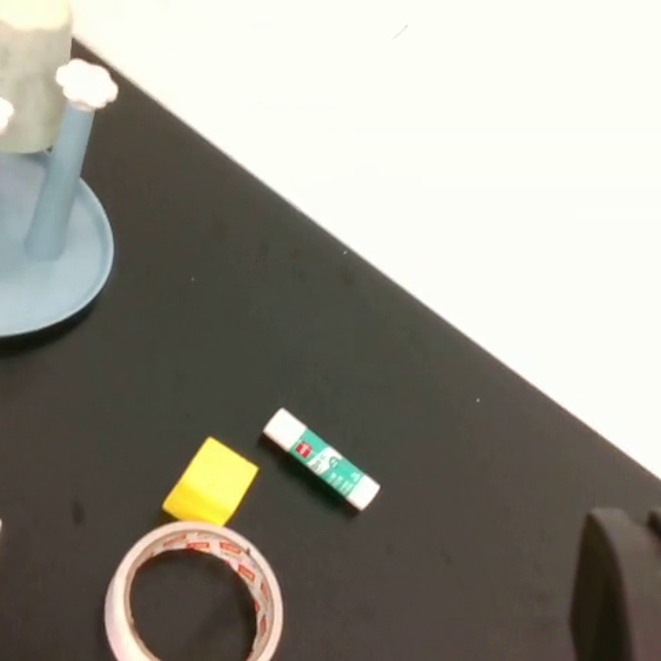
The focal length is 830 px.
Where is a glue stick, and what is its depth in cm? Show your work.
Pixel: (285, 430)
Edges: (271, 418), (372, 499)
Size in the image = sqrt((372 - 271)**2 + (499 - 418)**2) = 129 px
Physical size ~ 8.4 cm
Distance = focal length * physical size / size in the image = 830 * 8.4 / 129 = 54.0 cm
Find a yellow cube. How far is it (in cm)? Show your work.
Pixel: (215, 482)
Edges: (190, 519), (235, 453)
Size in the image = sqrt((235 - 190)**2 + (519 - 453)**2) = 80 px
Physical size ~ 4.5 cm
Distance = focal length * physical size / size in the image = 830 * 4.5 / 80 = 46.7 cm
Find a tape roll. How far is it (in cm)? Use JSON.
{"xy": [187, 536], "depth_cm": 46.7}
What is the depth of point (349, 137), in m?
0.685
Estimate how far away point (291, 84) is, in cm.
68.4
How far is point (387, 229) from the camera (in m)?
0.713
